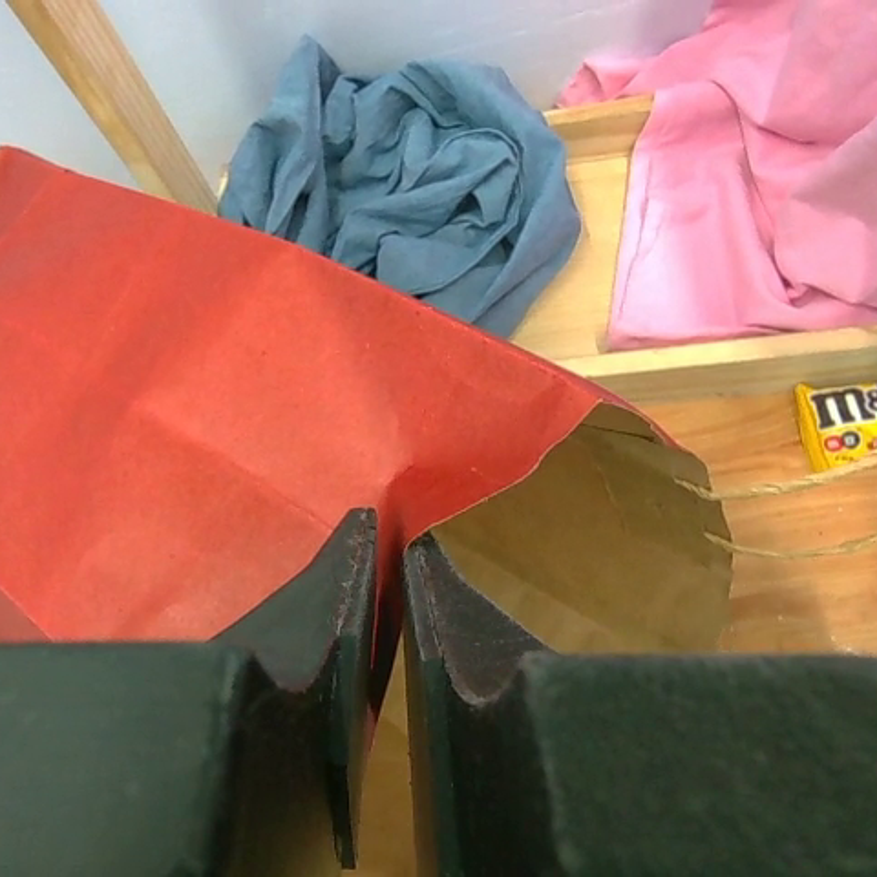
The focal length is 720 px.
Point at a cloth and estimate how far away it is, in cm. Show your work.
Position in the image: (421, 174)
Edges: (270, 104), (575, 236)
Span in the image = sqrt((575 - 270)^2 + (236 - 104)^2) = 332 px
Physical span ≈ 22.7 cm
Depth = focal length * physical span / span in the image = 720 * 22.7 / 332 = 49.2 cm
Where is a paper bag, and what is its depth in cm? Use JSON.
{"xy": [132, 401], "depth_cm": 20.1}
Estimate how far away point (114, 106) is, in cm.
37.6
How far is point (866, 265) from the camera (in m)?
0.44
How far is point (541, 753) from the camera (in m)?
0.03
